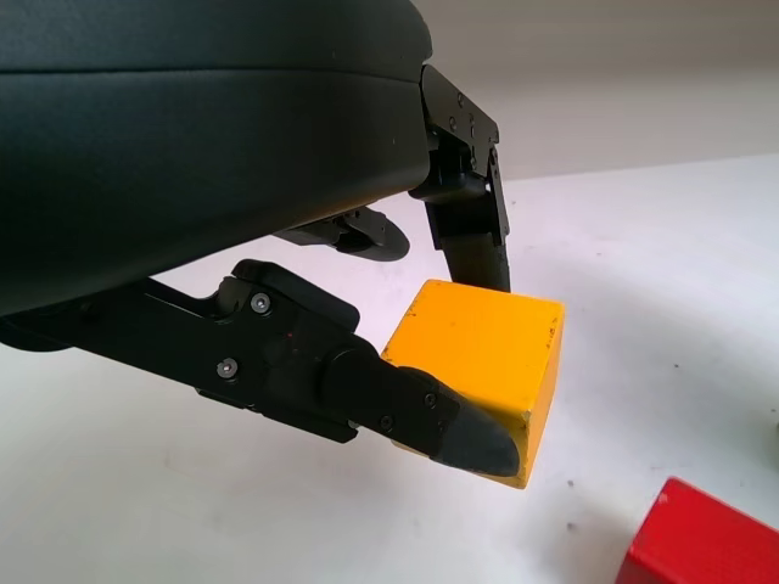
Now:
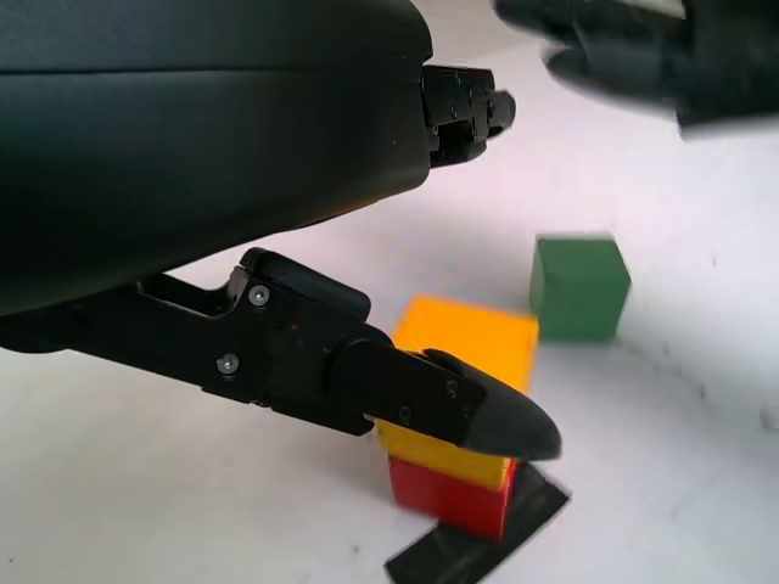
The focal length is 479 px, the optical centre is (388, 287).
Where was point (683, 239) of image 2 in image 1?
out of view
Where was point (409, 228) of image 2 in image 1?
[602, 320]
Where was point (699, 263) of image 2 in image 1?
out of view
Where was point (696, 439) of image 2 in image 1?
out of view
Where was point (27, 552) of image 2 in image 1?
[215, 529]
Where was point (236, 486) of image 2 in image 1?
[406, 531]
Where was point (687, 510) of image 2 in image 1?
out of view
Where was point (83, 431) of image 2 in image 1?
[273, 435]
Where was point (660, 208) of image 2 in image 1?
out of view
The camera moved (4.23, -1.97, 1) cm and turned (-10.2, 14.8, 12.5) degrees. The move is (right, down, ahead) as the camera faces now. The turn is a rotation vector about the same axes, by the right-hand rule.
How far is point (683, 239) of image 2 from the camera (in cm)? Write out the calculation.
Match in image 1: out of view, so can't triangulate
Depth ~ 34.1 cm
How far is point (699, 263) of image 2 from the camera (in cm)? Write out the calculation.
Match in image 1: out of view, so can't triangulate
Depth ~ 32.2 cm
